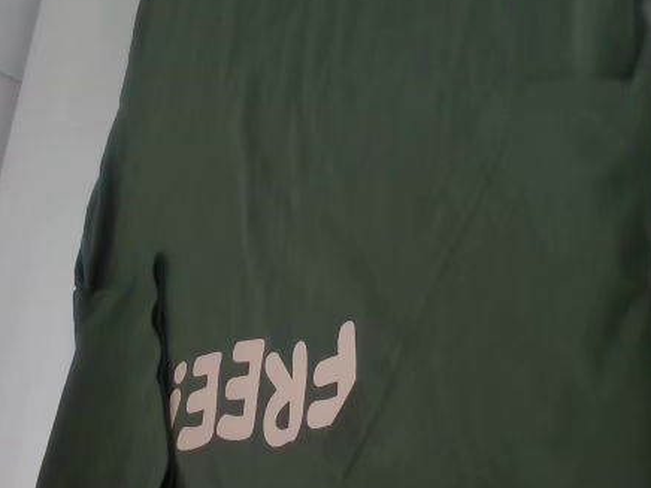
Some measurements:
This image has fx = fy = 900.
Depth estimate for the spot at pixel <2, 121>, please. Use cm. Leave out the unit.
105.0

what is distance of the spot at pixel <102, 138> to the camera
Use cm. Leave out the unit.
78.1

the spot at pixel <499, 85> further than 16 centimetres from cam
Yes.

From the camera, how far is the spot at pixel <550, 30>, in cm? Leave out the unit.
36.9

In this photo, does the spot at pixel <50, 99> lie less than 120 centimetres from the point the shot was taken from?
Yes.

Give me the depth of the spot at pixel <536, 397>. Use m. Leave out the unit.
0.317

